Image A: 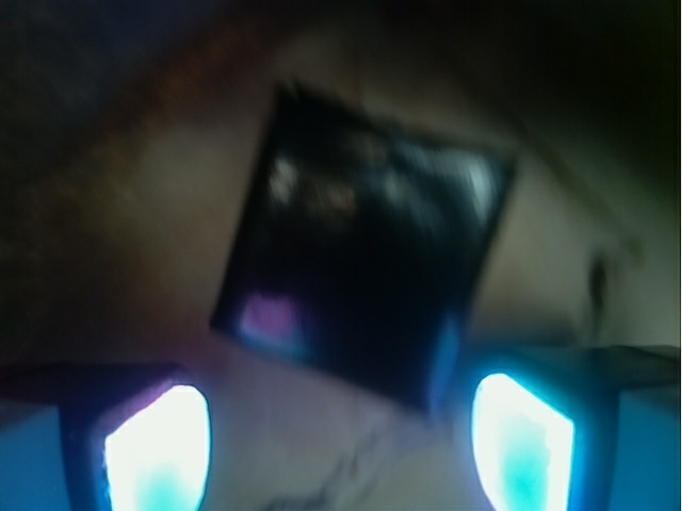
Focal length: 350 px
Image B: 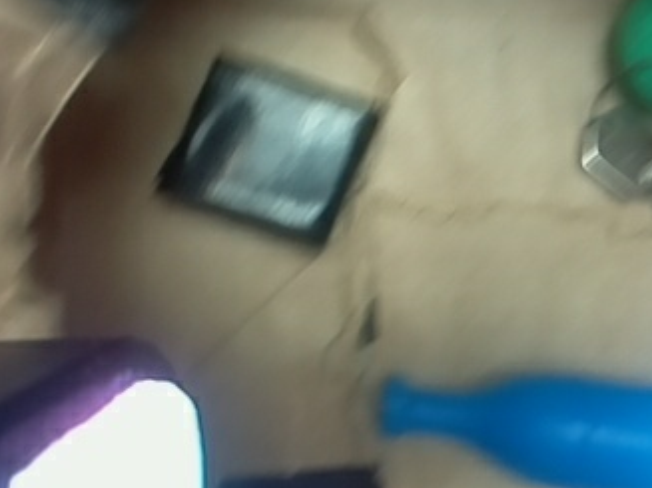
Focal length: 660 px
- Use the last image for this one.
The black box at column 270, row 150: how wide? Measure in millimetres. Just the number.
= 46
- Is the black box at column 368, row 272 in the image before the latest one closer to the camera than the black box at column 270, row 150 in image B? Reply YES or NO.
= YES
